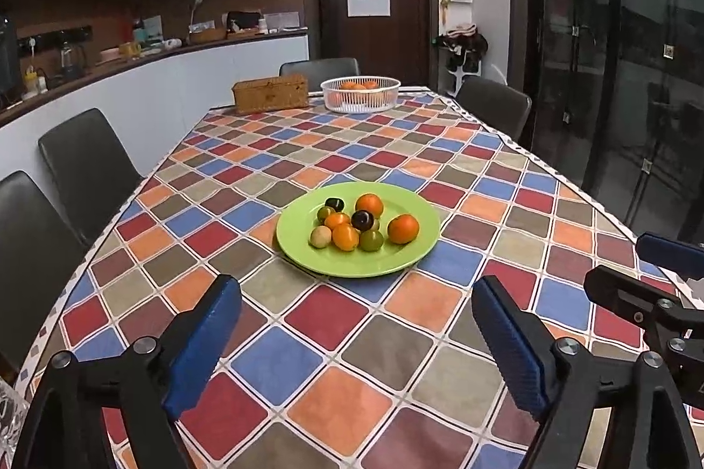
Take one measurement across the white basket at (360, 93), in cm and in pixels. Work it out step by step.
Real size ≈ 23.8 cm
Edges: (323, 94), (398, 94)
Size in the image = 398 − 323 = 75 px
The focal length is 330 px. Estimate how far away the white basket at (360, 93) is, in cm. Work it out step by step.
Distance = focal length × real size / size in the image = 330 × 23.8 / 75 = 104.7 cm
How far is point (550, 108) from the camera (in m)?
1.74
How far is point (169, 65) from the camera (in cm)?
171.5
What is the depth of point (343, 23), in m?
2.32
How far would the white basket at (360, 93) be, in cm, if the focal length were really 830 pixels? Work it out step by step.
Distance = focal length × real size / size in the image = 830 × 23.8 / 75 = 263.4 cm
